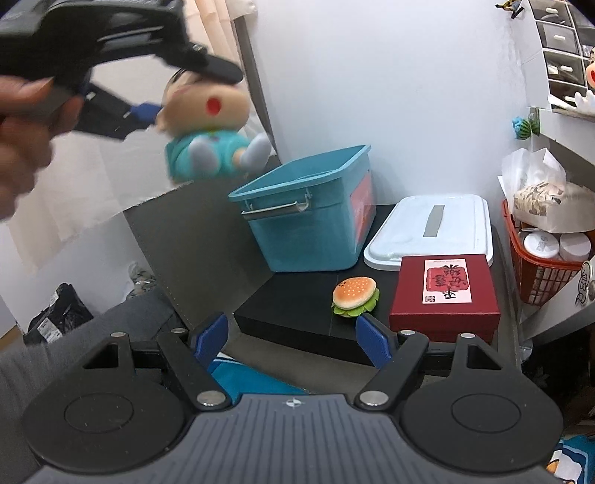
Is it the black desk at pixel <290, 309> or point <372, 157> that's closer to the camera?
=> the black desk at pixel <290, 309>
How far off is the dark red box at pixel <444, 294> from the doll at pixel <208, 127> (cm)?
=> 24.7 cm
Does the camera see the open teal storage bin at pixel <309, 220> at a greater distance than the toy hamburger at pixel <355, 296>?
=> yes
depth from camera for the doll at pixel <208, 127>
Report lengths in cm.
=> 14.4 cm
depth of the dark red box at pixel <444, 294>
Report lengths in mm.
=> 240 mm
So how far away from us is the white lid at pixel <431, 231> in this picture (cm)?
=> 40.3 cm
